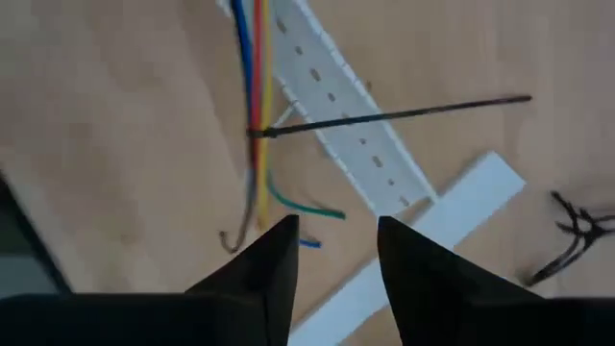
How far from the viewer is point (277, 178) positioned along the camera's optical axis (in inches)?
12.34

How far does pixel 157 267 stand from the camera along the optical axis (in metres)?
0.353

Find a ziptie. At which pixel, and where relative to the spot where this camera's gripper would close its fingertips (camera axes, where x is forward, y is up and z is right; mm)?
(404, 113), offset (179, 74, 74)

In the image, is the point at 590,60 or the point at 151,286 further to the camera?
the point at 151,286

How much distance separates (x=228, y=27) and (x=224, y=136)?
0.327ft

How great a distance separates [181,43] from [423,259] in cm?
29.2

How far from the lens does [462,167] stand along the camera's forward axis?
299mm

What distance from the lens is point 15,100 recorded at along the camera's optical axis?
1.013 feet

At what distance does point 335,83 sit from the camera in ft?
0.934

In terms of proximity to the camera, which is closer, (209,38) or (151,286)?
(209,38)

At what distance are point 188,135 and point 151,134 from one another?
0.039 m

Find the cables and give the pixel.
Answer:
(255, 96)

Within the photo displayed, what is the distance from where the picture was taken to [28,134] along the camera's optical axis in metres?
0.318

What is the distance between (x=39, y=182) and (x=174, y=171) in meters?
0.154

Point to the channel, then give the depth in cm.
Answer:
[356,144], 29.9 cm

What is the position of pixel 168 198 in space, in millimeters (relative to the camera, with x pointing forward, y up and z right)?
(328, -26, -152)

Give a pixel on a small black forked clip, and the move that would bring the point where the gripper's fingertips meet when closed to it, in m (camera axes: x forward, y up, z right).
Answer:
(577,235), offset (0.199, -0.044, 0.253)

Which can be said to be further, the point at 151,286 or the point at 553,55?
the point at 151,286

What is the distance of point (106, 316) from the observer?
36 millimetres

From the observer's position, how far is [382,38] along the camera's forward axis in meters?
0.272

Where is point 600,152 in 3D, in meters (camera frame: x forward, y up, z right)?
(0.287, 0.020, 0.267)
